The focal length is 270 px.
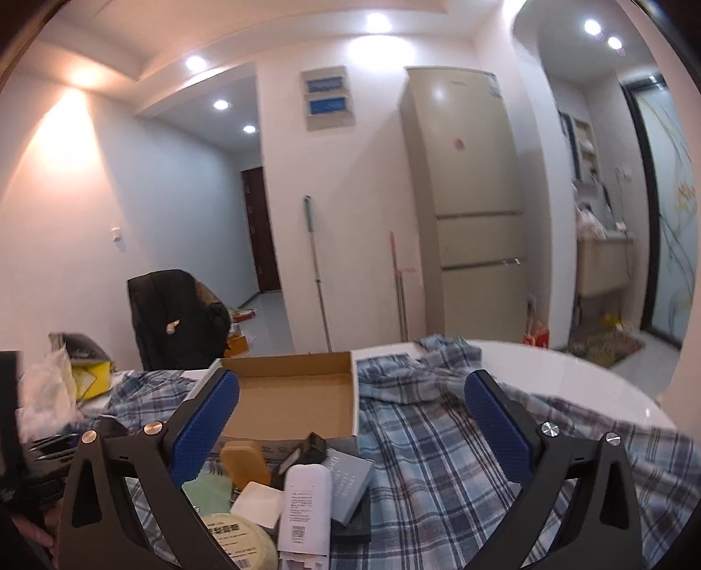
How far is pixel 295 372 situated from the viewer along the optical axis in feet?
1.398

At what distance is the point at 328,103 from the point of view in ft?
4.850

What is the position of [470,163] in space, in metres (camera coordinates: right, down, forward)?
(0.589, -0.625, 1.105)

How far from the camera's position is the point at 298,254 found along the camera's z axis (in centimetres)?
173.9

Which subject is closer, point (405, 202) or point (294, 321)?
point (405, 202)

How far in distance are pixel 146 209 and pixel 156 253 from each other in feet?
1.377

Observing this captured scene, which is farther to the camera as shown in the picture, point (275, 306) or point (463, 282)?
point (275, 306)

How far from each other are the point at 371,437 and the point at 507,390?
0.165 meters

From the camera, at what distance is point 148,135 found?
5.627 ft

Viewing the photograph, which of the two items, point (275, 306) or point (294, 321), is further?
point (275, 306)

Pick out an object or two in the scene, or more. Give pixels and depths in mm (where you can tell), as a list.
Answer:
- orange block (246, 464): 209 mm
- grey-blue flat box (350, 482): 188 mm
- blue plaid cloth (437, 460): 234 mm
- round yellowish tin (239, 541)
- black chair (174, 319): 1315 mm
- white square case (259, 503): 179 mm

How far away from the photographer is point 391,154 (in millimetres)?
1566

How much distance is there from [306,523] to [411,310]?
5.569ft

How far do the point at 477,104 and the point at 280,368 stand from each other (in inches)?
57.17

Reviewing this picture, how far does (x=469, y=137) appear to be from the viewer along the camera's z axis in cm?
106.8

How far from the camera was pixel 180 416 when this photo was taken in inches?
2.74

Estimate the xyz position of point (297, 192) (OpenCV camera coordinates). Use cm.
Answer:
(-33.8, -64.9, 164.6)

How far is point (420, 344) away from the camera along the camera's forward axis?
1.620 feet
